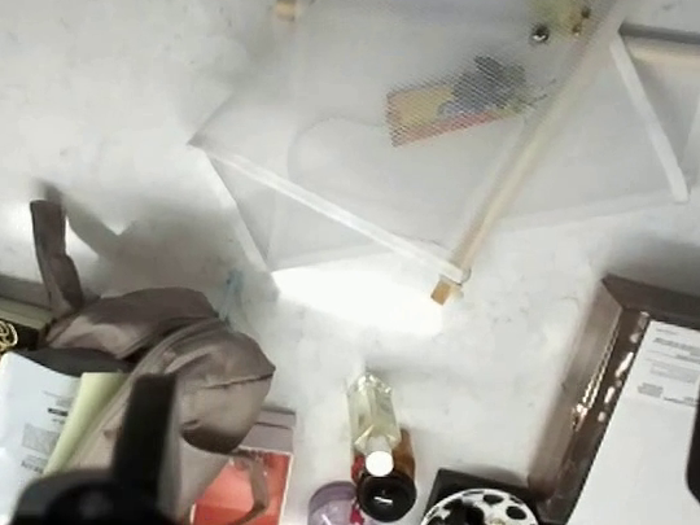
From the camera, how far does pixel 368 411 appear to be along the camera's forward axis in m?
0.739

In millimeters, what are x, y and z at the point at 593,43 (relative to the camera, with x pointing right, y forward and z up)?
(170, 701, 154)

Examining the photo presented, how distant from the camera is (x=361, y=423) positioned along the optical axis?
0.733m

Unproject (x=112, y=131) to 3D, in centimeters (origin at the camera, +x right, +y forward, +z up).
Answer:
(-17.8, 69.9, 9.8)

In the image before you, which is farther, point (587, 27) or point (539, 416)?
point (539, 416)

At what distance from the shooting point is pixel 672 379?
2.322 feet

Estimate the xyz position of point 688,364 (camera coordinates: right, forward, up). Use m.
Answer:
(0.240, 0.705, -0.074)

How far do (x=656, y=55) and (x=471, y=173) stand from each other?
15.0 centimetres

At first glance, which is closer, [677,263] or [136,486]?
[136,486]

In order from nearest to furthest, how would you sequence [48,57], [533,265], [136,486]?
[136,486] → [48,57] → [533,265]

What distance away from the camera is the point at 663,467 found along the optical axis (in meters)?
0.735

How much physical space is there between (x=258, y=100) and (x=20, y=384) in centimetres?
26.9

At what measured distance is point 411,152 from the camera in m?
0.718

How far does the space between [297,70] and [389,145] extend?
88mm

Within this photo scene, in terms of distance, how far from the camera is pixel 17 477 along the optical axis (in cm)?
67.7

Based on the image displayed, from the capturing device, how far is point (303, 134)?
0.708 m

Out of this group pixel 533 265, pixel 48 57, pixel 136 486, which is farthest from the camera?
pixel 533 265

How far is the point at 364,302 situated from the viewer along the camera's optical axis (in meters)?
0.753

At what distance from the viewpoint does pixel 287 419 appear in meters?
0.770

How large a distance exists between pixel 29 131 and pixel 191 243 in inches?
5.79

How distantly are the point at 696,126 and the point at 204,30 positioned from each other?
0.364m

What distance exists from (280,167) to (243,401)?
0.598 feet
